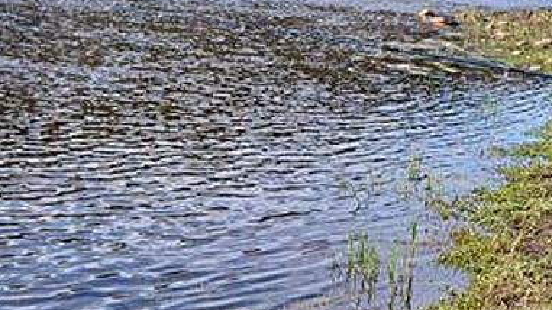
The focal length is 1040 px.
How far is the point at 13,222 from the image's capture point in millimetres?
12257

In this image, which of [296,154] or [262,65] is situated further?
[262,65]

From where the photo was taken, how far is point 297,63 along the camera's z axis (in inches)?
1000

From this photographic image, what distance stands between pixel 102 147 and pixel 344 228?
5.06 metres

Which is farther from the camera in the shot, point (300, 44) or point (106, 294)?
point (300, 44)

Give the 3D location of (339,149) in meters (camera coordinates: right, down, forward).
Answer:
(1.02, -0.08, 16.52)

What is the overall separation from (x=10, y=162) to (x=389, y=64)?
1293cm

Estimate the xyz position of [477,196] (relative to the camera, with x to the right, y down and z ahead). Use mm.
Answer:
(2695, 554, 13742)

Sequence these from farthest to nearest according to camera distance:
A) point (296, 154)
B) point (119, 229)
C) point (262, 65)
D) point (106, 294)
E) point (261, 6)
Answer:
point (261, 6) > point (262, 65) > point (296, 154) > point (119, 229) > point (106, 294)

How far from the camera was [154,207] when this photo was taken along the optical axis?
514 inches

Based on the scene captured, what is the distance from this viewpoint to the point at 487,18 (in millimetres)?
36717

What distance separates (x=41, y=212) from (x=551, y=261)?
6024 millimetres

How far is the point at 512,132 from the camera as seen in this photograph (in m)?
18.2

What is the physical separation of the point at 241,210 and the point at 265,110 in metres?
6.57

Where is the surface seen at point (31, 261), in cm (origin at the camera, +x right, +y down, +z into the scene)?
(-253, 110, 1104)

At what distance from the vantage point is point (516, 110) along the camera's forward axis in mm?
20374

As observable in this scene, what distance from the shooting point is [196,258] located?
11.3 meters

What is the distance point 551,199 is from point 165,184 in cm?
513

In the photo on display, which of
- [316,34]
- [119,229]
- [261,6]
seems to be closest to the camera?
[119,229]

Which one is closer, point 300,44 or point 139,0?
point 300,44

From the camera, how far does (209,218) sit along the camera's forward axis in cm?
1273

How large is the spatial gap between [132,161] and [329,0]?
88.7ft

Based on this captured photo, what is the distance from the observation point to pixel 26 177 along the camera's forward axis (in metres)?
14.2
